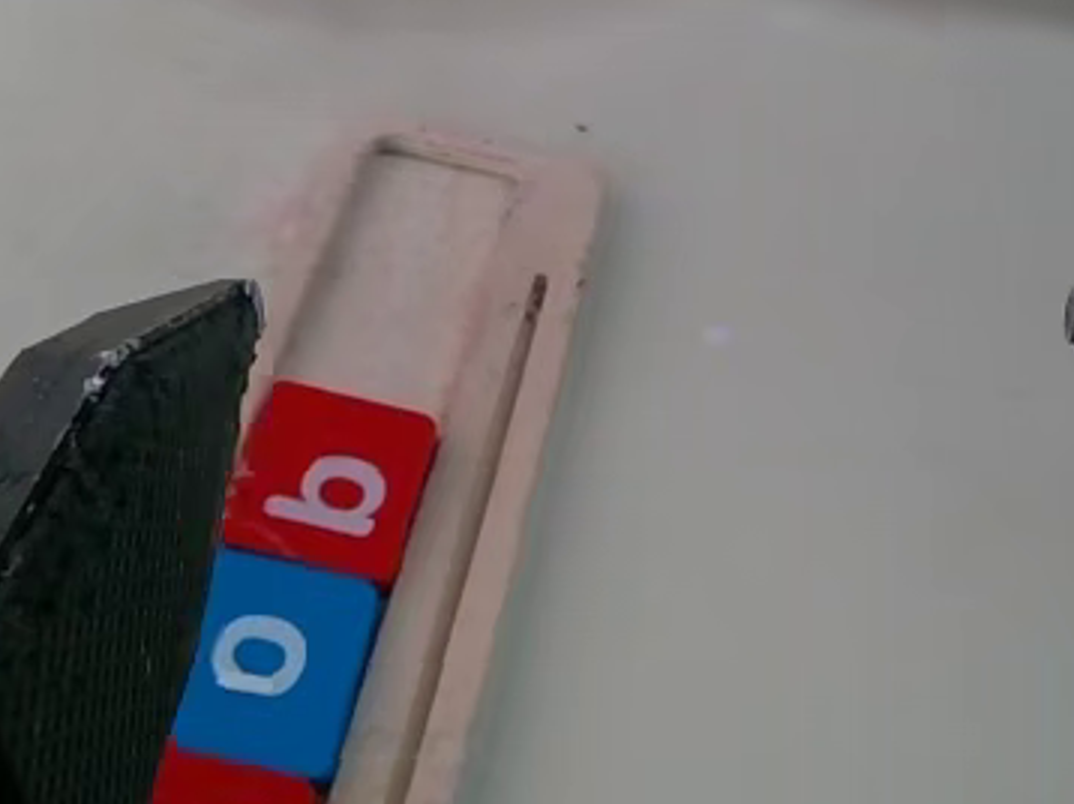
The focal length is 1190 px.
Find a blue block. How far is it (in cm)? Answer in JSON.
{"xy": [271, 694], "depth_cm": 17.8}
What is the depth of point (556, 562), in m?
0.205
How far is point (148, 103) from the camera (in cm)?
25.3
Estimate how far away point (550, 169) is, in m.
0.252
